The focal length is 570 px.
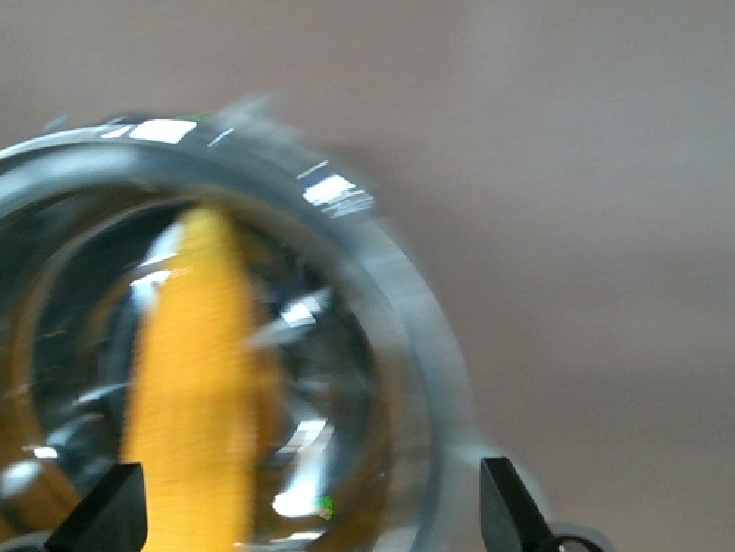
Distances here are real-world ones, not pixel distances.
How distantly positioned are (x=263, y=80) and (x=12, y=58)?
0.145 meters

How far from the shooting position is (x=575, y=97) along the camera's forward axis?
0.313 meters

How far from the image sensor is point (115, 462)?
288 mm

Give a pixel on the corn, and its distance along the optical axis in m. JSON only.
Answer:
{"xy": [188, 392], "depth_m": 0.229}

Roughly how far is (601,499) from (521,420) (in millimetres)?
70

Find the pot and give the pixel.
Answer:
(394, 303)

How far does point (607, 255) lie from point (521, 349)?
73mm

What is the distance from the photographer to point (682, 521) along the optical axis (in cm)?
34.6

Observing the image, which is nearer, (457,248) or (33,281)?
(33,281)

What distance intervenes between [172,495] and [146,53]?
0.234m

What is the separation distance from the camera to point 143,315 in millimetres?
281

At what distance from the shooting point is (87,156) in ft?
0.752

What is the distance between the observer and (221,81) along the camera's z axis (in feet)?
1.029

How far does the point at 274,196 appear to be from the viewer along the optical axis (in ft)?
0.772

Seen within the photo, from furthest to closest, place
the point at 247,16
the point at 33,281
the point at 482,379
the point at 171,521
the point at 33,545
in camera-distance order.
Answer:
the point at 482,379, the point at 247,16, the point at 33,281, the point at 171,521, the point at 33,545

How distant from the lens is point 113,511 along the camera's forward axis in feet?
0.422

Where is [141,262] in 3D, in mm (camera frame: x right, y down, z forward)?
(-109, -6, 271)

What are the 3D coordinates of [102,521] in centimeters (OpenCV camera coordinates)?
(-5.8, 5.3, 12.2)

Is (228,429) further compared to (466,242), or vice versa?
(466,242)
